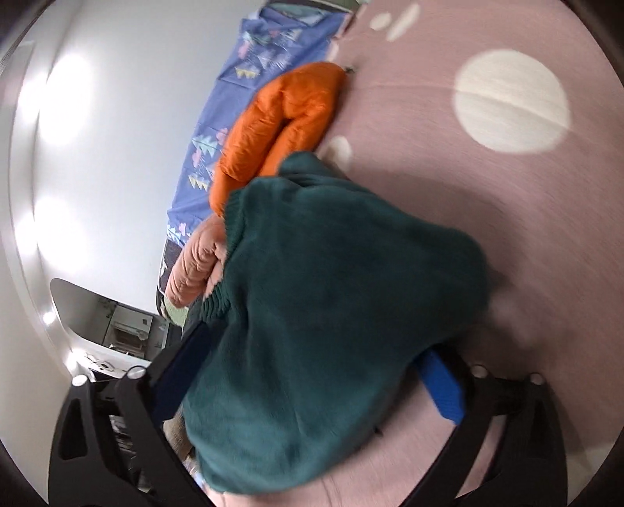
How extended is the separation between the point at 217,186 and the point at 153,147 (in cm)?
123.3

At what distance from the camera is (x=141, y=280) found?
1.61m

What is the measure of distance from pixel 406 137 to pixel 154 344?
13.630 feet

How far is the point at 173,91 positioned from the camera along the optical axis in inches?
36.71

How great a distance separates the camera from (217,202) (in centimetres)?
32.7

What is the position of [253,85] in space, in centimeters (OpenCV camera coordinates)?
(-26.1, -77.5, 87.5)

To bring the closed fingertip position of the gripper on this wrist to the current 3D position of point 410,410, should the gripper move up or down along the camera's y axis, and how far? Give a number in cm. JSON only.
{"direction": "down", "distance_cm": 4.1}

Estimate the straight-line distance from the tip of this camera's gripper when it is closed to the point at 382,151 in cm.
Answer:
13.2

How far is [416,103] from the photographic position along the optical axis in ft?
0.44

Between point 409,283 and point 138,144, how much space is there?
1590 millimetres

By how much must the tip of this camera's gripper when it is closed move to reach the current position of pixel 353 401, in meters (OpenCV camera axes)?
(0.019, 0.031, -0.035)

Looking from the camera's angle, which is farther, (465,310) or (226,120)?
(226,120)

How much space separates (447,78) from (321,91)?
0.541ft

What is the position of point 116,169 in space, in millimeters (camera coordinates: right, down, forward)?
(-1251, -548, 1089)

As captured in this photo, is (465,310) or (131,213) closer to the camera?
(465,310)

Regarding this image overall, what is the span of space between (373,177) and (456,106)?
0.08m

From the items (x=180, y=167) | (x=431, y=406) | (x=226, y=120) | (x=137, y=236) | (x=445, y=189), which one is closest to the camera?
(x=431, y=406)

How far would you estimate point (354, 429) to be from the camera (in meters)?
0.09

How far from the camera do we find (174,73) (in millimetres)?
871

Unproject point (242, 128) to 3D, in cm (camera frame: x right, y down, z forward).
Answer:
(-8.8, -16.3, 27.0)

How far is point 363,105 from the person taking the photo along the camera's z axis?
0.655 feet

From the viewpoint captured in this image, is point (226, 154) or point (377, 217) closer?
point (377, 217)

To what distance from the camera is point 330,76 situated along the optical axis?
241 millimetres

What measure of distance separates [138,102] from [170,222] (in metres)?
0.79

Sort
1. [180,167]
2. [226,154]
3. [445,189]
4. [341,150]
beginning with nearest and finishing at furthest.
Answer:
1. [445,189]
2. [341,150]
3. [226,154]
4. [180,167]

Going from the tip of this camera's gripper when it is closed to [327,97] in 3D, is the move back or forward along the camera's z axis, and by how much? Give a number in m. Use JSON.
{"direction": "forward", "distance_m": 0.107}

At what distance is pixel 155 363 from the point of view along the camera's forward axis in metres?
0.07
